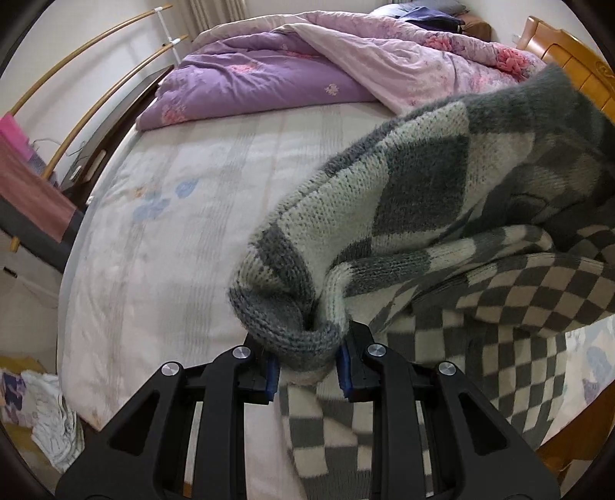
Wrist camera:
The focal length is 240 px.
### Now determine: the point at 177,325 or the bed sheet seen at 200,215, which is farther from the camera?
The bed sheet seen at 200,215.

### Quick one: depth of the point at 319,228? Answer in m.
Approx. 0.081 metres.

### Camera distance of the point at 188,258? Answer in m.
Approx. 0.400 metres.

